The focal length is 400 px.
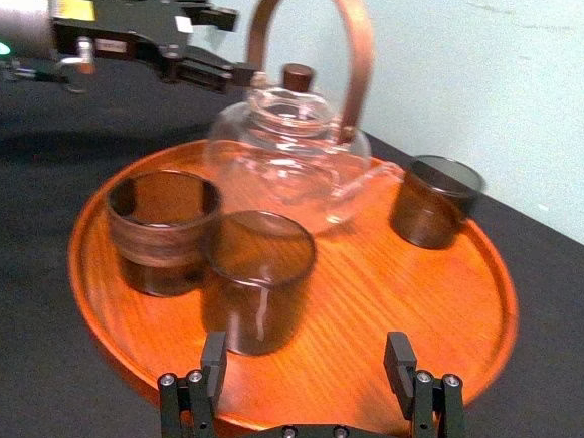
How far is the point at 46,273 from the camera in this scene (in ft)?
0.88

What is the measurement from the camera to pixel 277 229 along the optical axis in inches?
10.07

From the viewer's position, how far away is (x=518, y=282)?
13.10 inches

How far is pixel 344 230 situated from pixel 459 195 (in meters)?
0.10

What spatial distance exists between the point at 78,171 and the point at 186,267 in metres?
0.20

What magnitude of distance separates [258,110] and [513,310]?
236 millimetres

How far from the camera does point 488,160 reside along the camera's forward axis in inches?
18.22

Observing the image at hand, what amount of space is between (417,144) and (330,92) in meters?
0.17

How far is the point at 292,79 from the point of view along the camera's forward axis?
0.31 meters

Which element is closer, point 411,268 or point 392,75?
point 411,268

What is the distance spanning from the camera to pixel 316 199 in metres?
0.31

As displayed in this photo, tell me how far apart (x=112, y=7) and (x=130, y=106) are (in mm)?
236

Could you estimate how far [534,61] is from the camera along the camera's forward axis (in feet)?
1.31

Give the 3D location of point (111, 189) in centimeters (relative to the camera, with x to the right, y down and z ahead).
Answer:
(-11.1, -1.8, 24.3)

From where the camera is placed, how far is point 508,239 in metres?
0.39

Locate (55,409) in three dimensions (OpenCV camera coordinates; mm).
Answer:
(-119, 96, 196)

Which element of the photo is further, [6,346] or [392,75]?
[392,75]

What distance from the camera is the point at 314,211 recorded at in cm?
31.1

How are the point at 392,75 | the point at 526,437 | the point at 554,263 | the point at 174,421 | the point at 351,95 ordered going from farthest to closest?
the point at 392,75 → the point at 554,263 → the point at 351,95 → the point at 526,437 → the point at 174,421

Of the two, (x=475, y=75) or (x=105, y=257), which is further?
(x=475, y=75)

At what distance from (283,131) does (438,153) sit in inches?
11.21

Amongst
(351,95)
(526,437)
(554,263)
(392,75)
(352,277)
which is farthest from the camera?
(392,75)

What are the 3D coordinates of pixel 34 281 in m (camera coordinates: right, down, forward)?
(-0.171, 0.042, 0.261)
